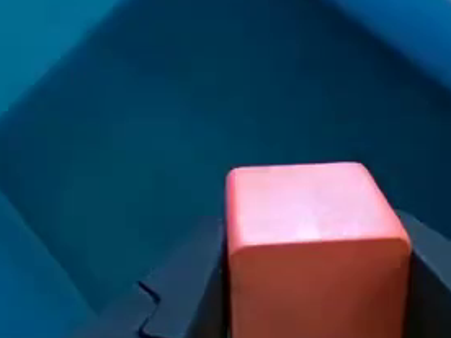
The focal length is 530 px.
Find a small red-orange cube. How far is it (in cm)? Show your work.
Pixel: (314, 266)
Opposite edges: (228, 278), (409, 270)
Size in the image = √((409 − 228)² + (278 − 270)²) = 181 px
True size ≈ 2.9 cm
Distance = focal length × true size ÷ size in the image = 530 × 2.9 ÷ 181 = 8.5 cm
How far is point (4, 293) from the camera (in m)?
0.193
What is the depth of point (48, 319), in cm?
20.2
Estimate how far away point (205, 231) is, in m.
0.098
